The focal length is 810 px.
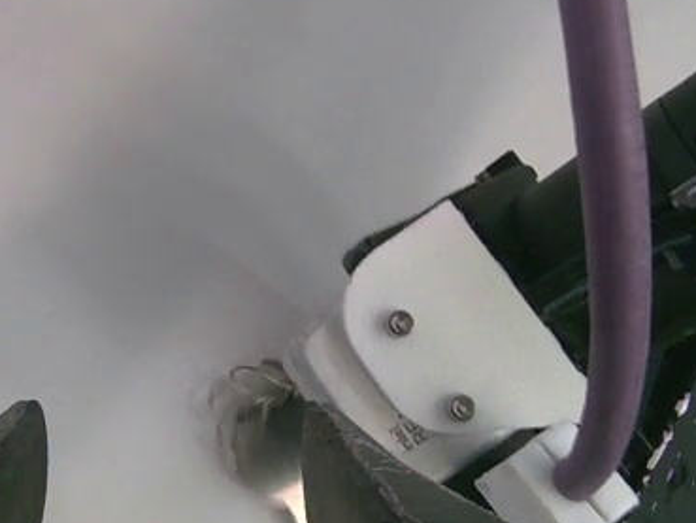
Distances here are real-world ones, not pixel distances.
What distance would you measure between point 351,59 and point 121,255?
0.460 ft

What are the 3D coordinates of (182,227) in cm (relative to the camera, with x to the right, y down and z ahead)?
(-6.9, -1.4, 33.2)

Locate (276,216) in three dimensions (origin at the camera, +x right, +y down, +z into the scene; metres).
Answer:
(-0.031, -0.019, 0.346)

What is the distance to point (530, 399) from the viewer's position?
212mm

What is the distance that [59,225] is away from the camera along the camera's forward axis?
1.034 ft

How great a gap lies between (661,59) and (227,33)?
0.213m

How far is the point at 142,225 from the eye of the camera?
0.327 m

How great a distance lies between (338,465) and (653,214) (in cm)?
12.8

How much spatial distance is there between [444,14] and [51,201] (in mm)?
204

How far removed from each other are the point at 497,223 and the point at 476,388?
45 millimetres

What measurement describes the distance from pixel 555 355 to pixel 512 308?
0.61 inches

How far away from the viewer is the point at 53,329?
0.303 meters

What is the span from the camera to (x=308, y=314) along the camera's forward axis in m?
0.338

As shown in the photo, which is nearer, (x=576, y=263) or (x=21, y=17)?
(x=576, y=263)

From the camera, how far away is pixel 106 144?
0.331m

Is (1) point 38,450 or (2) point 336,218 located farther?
(2) point 336,218

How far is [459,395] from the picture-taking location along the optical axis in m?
0.214

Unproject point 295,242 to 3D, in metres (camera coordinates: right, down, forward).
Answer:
(-0.024, -0.008, 0.346)

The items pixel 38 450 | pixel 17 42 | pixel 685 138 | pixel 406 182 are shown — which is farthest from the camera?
pixel 406 182

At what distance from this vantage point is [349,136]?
0.369 m

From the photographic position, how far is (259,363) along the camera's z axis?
0.326 meters

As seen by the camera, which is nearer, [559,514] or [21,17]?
[559,514]

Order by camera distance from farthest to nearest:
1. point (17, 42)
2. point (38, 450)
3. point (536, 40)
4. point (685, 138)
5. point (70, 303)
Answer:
point (536, 40) > point (17, 42) > point (70, 303) > point (685, 138) > point (38, 450)
